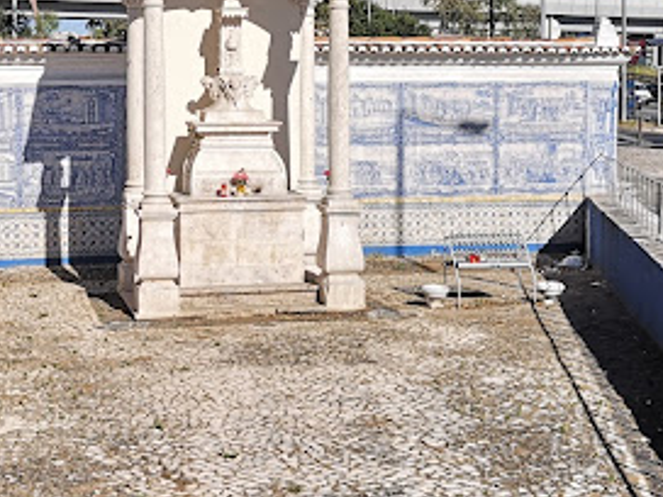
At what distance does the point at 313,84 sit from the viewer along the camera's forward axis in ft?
48.7

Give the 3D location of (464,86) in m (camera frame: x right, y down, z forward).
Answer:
(1.88, -2.30, 17.25)

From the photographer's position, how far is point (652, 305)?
468 inches

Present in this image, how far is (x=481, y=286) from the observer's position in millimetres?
14524

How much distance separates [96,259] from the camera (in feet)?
52.4

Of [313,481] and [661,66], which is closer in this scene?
[313,481]

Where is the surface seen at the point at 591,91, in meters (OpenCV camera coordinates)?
(3.73, -2.29, 17.75)

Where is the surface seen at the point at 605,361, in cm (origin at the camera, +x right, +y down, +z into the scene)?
(238, 97, 1101)

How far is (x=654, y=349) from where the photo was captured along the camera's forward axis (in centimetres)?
1135

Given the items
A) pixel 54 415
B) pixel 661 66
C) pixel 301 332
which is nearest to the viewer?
pixel 54 415

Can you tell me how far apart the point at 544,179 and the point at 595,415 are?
8835 millimetres

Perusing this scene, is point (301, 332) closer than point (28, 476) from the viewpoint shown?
No

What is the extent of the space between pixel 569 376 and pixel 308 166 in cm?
492

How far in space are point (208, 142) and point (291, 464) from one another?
248 inches

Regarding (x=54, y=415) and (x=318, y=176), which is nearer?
(x=54, y=415)

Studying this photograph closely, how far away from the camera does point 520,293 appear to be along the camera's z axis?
14.2 m

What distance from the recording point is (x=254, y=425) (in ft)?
29.2

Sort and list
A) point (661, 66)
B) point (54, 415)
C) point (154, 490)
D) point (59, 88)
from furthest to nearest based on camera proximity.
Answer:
point (661, 66), point (59, 88), point (54, 415), point (154, 490)

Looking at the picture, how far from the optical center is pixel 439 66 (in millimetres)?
17127

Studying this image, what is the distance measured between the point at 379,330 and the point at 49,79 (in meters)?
6.10

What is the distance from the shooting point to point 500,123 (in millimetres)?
17471

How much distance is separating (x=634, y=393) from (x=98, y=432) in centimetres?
421

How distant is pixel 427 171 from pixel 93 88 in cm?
486
